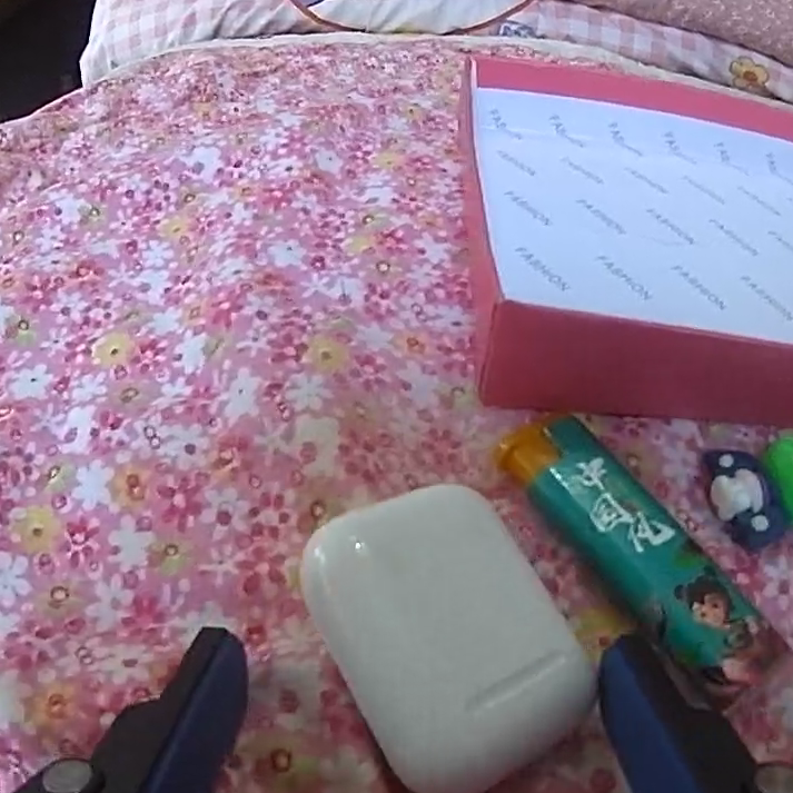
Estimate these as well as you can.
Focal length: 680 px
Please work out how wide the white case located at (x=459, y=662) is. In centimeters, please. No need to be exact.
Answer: 4
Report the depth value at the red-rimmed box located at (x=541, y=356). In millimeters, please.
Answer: 153
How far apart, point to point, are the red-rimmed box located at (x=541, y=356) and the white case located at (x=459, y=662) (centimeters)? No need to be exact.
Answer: 8
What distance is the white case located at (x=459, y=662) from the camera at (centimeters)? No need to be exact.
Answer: 11
